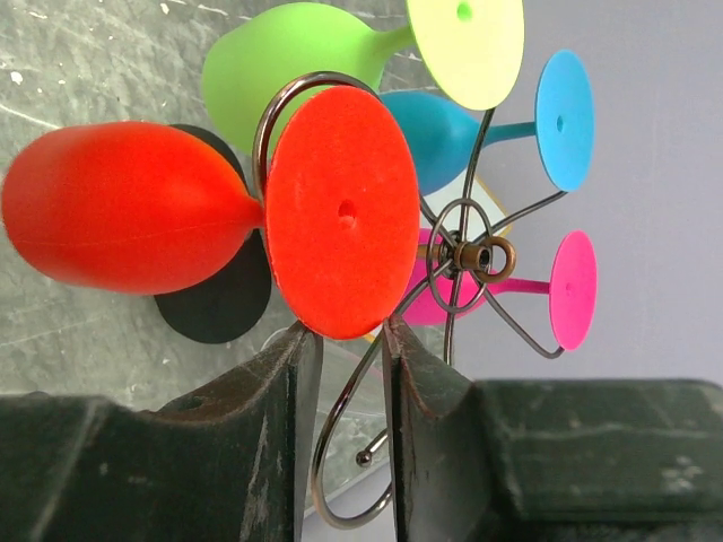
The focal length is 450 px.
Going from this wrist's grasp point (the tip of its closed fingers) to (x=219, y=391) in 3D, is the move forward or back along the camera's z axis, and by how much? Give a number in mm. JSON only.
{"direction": "back", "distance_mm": 62}

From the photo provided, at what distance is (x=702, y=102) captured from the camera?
49.2cm

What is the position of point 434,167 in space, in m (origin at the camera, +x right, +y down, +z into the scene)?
(0.043, -0.067, 0.295)

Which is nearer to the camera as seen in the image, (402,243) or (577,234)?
(402,243)

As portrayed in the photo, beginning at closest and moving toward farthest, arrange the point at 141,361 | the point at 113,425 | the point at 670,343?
the point at 113,425 → the point at 141,361 → the point at 670,343

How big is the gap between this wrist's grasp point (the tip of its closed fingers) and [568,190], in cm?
16.1

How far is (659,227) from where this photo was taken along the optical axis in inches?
21.28

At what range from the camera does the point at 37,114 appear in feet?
1.14

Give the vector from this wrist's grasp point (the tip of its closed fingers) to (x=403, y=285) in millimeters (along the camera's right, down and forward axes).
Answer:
(15, -11, 5)

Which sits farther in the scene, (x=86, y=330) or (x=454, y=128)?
(x=86, y=330)

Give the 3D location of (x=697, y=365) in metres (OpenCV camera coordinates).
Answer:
(0.395, 0.118, 0.530)

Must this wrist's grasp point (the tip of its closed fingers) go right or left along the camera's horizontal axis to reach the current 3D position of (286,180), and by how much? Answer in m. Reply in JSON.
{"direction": "left", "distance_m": 0.019}

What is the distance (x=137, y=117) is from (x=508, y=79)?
13.52 inches

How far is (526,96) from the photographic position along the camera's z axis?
631mm

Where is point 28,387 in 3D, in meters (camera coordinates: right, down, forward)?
(-0.279, 0.098, 0.359)

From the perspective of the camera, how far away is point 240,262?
46.6 cm

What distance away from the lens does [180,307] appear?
43.0 cm

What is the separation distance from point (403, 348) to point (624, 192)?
56.3cm

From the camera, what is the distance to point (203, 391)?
0.09 m

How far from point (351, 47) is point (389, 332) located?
0.16 m

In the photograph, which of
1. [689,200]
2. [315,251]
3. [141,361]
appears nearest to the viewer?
[315,251]

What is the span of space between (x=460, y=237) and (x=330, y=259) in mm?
105

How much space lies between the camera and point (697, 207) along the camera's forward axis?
0.51 meters

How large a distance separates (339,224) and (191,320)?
1.159ft

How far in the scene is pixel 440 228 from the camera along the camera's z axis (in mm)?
212

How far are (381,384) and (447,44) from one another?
562 millimetres
